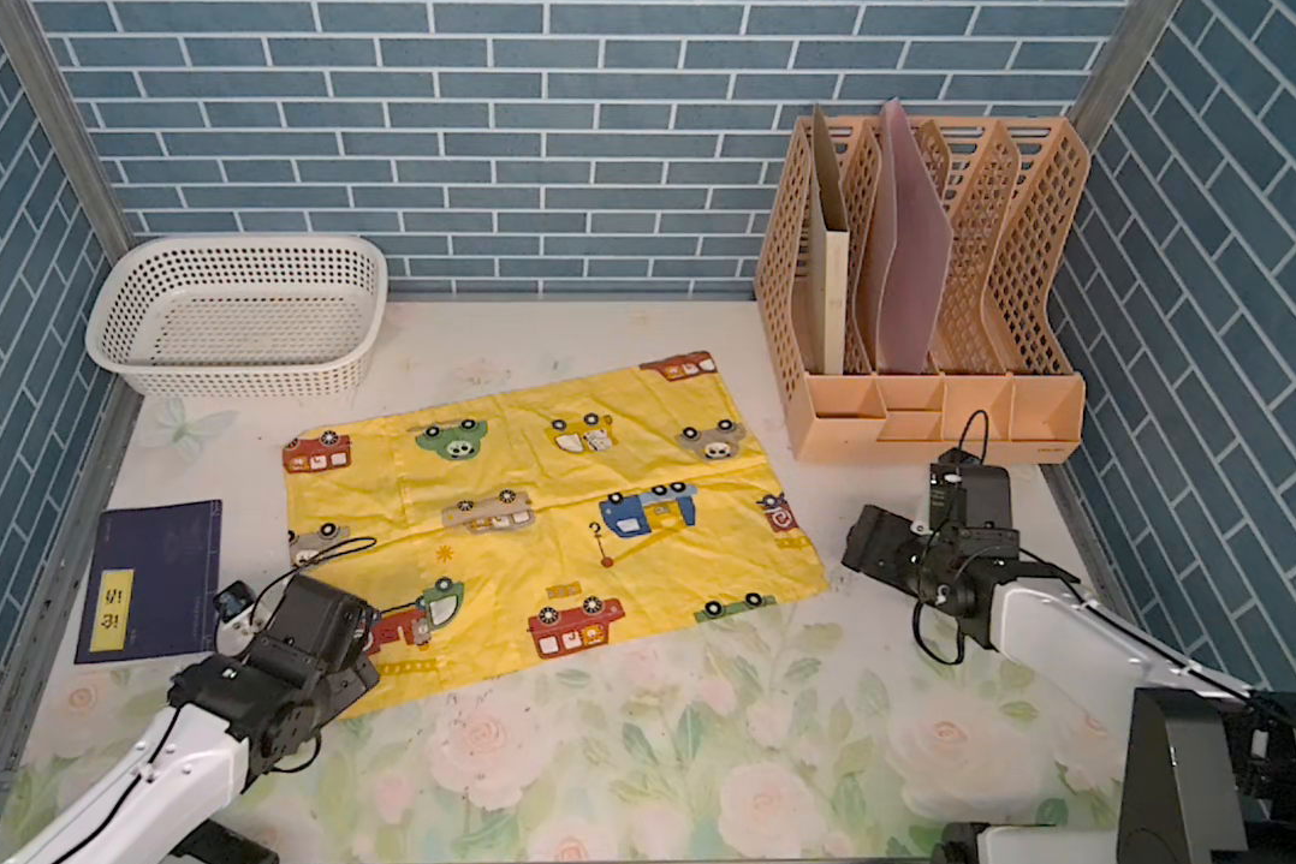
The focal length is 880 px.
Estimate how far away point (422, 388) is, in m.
1.127
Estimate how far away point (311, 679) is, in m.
0.673
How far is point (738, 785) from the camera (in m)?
0.834
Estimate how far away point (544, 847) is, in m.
0.795
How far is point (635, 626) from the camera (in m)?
0.927
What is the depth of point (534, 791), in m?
0.826
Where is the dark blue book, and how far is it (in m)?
(147, 595), 0.939 m
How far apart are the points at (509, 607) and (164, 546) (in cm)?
39.0
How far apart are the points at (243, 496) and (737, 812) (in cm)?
62.1
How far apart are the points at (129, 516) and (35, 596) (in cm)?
13.3
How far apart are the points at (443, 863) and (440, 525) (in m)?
0.340
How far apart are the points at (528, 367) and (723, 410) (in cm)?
25.5
